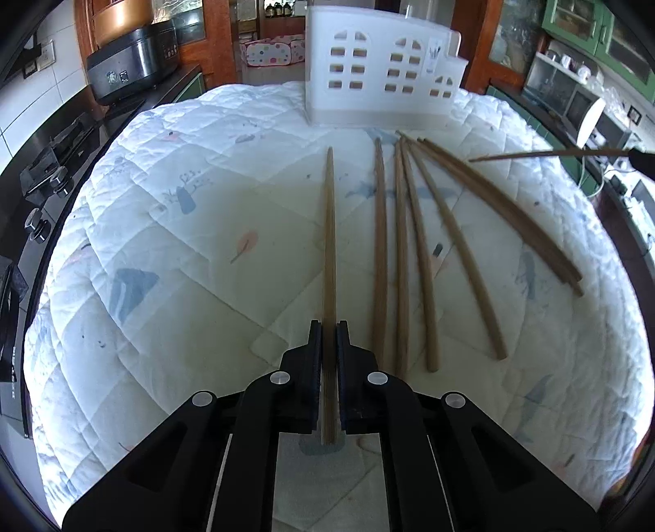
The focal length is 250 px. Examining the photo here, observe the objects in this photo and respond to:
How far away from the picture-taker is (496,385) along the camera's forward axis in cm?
12.0

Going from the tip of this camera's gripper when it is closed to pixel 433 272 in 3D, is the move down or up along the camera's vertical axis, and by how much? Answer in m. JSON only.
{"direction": "up", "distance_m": 0.029}

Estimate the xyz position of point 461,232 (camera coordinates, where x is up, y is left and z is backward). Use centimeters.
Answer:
(2.5, -10.4, -18.0)

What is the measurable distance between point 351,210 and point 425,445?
0.165 meters

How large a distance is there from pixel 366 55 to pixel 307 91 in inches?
3.28

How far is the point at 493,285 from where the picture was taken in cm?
15.8

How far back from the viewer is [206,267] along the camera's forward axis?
0.510ft

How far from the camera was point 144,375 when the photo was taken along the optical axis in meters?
0.112

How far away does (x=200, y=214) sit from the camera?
0.588 feet

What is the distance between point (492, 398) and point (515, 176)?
10.66 inches

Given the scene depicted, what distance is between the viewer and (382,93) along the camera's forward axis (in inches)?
8.91

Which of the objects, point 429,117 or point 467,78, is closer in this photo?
point 429,117

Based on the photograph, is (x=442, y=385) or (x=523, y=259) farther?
(x=523, y=259)

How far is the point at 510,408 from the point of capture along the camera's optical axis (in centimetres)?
11.1

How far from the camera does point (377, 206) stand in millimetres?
191

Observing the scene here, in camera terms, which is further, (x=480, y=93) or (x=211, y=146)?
(x=480, y=93)

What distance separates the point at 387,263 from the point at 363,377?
99 mm

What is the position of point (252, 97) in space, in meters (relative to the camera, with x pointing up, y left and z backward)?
(0.250, 0.116, -0.305)

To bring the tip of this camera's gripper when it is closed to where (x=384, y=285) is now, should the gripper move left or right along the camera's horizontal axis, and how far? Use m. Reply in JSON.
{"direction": "right", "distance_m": 0.034}

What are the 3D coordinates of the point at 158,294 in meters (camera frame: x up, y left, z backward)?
(-0.020, 0.116, -0.141)

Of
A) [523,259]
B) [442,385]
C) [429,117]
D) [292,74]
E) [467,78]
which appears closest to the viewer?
[442,385]

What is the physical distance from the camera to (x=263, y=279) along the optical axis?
15.3 centimetres

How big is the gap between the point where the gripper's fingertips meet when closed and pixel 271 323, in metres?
0.034

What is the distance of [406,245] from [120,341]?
0.694 ft

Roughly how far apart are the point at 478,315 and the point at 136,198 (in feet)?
1.013

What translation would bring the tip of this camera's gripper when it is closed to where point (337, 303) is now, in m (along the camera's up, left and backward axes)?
(0.012, -0.005, -0.017)

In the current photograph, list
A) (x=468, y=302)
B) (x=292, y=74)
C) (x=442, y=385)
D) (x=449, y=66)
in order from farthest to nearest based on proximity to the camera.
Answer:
(x=292, y=74)
(x=449, y=66)
(x=468, y=302)
(x=442, y=385)
